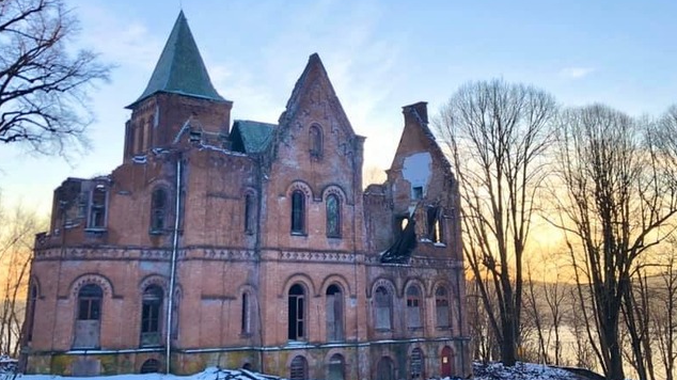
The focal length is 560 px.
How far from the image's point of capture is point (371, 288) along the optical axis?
91.1 ft

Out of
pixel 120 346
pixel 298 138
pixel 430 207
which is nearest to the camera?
pixel 120 346

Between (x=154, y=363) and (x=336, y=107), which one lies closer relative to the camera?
(x=154, y=363)

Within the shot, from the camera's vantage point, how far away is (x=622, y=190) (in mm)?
28568

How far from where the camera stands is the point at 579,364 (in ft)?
149

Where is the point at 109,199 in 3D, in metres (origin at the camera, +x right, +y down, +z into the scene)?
(-9.71, 0.38, 23.52)

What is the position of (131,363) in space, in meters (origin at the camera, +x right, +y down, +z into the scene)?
(-8.25, 6.92, 22.23)

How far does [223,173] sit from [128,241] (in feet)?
16.1

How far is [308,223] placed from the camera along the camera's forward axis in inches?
1013

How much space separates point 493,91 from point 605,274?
11.5 metres

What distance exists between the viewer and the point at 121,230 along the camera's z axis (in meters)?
23.3

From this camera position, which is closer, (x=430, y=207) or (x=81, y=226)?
(x=81, y=226)

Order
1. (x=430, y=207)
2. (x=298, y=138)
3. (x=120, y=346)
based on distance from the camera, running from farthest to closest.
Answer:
(x=430, y=207) > (x=298, y=138) > (x=120, y=346)

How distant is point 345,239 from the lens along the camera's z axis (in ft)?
87.4

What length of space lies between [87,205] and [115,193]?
4.59ft

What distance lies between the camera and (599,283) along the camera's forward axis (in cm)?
3011

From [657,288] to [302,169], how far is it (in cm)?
2769

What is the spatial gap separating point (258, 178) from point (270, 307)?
580 cm

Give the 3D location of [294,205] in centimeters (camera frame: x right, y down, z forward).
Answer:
(-206, 71, 2594)

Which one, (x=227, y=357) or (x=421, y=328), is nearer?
(x=227, y=357)

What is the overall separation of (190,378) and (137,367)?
117 inches

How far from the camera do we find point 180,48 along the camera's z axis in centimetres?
3113

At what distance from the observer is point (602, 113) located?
29.7 meters
